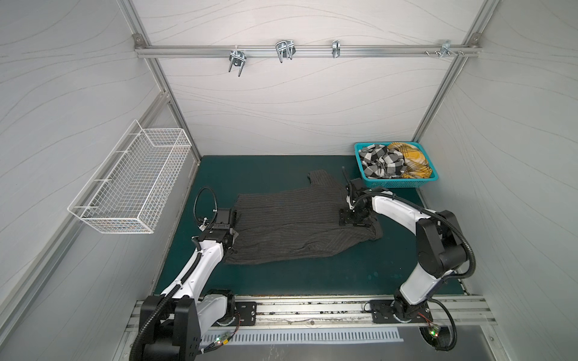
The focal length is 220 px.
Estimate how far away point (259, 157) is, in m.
1.247
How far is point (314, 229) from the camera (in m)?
0.955
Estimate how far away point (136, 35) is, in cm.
77.5
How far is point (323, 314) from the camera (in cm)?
76.4
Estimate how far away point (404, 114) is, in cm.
107.4
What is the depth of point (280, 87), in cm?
95.6
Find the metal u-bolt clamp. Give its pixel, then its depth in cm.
(285, 49), 79.2 cm
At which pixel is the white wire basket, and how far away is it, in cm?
(131, 190), 70.1 cm
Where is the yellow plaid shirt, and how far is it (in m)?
(416, 165), 1.053 m
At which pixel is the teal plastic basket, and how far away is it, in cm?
(403, 164), 105.4 cm
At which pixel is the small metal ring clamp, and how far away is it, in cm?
(336, 50), 80.5 cm
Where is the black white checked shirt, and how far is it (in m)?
(378, 161), 1.118 m
